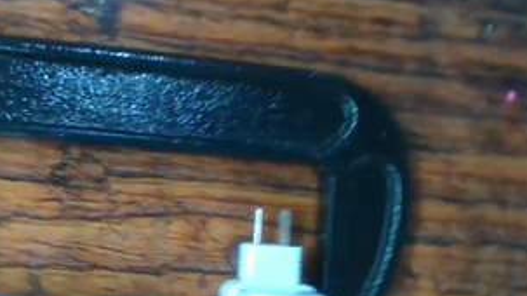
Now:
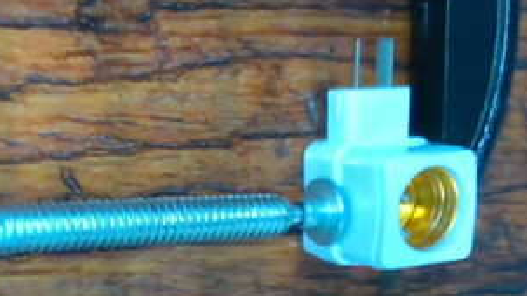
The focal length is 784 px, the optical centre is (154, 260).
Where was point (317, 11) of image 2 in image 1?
[238, 185]
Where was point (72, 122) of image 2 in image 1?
[41, 244]
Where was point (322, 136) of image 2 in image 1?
[235, 276]
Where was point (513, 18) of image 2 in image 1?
[408, 203]
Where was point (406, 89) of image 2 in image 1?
[298, 248]
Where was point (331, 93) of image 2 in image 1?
[242, 244]
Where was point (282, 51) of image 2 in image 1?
[207, 211]
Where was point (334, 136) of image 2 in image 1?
[241, 277]
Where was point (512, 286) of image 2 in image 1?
out of view
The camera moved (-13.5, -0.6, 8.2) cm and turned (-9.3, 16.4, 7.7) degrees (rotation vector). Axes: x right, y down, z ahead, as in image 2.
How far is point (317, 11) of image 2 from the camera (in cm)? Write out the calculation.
Match in image 1: (238, 185)
Lens distortion: small
Corrected for the turn = (238, 185) rotated by (9.3, -16.4, -7.7) degrees = (-9, 55)
Parallax in x = -9 − 317 = -326 px
Pixels from centre = -9 − 154 = -163 px
Depth = (focal length × move right − pixels from centre × move ahead) ÷ parallax = (784 × (-13.5) − (-163) × 8.2) ÷ (-326) = (-10584 − (-1336.6)) ÷ (-326) = -9247.4 ÷ (-326) = 28.4 cm
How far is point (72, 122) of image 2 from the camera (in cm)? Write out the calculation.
Match in image 1: (41, 244)
Lens distortion: small
Corrected for the turn = (41, 244) rotated by (9.3, -16.4, -7.7) degrees = (-219, 141)
Parallax in x = -219 − 72 = -291 px
Pixels from centre = -219 − 154 = -373 px
Depth = (focal length × move right − pixels from centre × move ahead) ÷ parallax = (784 × (-13.5) − (-373) × 8.2) ÷ (-291) = (-10584 − (-3058.6)) ÷ (-291) = -7525.4 ÷ (-291) = 25.9 cm
